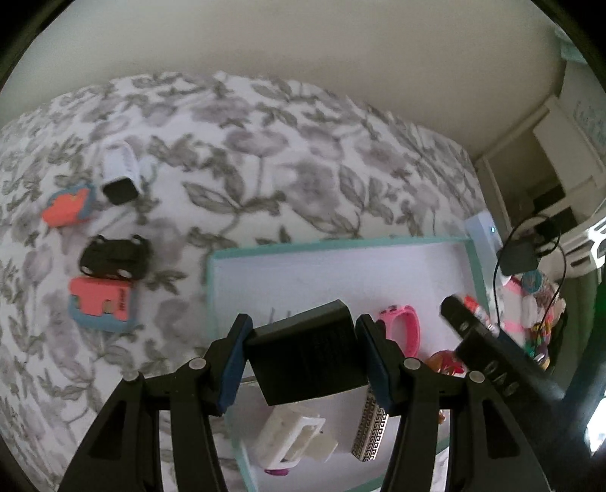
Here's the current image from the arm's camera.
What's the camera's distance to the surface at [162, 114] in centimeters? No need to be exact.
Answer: It's 21 cm away.
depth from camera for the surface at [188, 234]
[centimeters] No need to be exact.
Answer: About 18 cm from the camera.
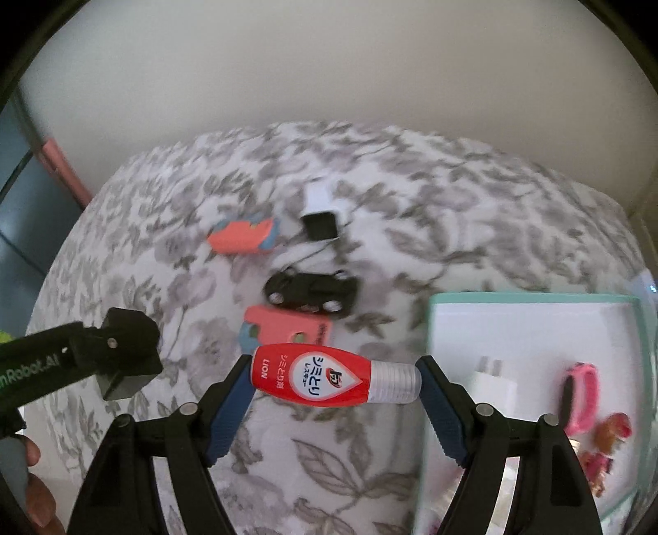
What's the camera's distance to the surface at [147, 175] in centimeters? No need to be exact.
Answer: It's 39 cm away.
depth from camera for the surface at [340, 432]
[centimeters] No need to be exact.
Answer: About 16 cm from the camera.
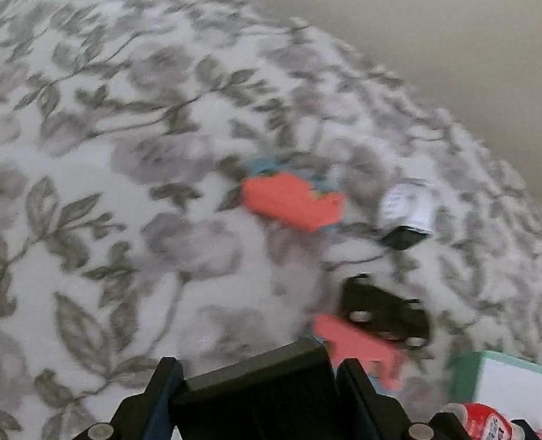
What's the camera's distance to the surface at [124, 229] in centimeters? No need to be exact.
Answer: It's 21 cm away.
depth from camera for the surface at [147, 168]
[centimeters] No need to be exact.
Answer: About 23 cm from the camera.
